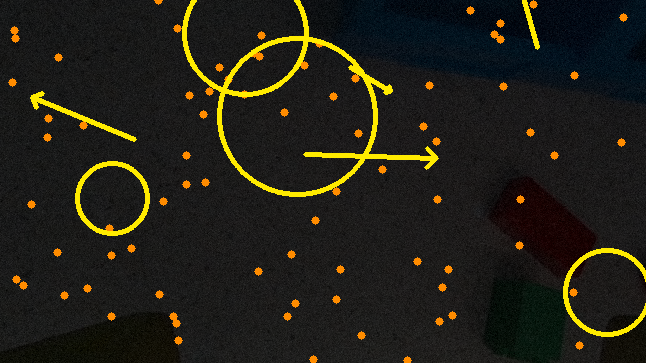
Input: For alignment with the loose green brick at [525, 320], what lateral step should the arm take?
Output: 77 millimeters right.
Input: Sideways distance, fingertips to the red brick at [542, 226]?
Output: 93 millimeters right.
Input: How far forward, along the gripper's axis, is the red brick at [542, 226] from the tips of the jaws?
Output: 217 millimeters.
